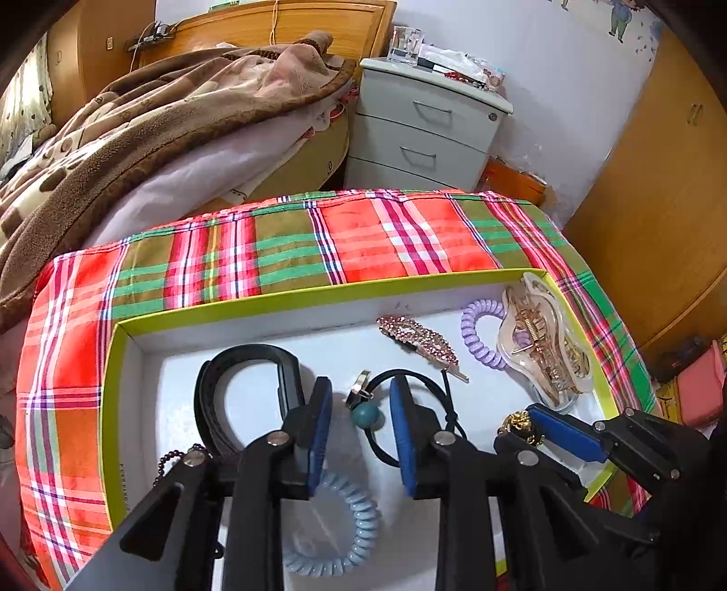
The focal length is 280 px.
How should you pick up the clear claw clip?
Grip it gently by its sides
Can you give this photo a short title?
Hair accessories in a bedroom
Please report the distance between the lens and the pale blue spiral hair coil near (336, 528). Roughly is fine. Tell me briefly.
About 0.10 m from the camera.
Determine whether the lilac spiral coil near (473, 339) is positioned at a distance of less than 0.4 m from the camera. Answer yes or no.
yes
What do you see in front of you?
I see a shallow white box with a yellow-green rim holding hair ties, clips and other small accessories on a plaid cloth, with a bed, a grey drawer unit and wooden cabinets behind it.
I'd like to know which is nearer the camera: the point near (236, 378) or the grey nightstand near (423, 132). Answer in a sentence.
The point near (236, 378) is closest.
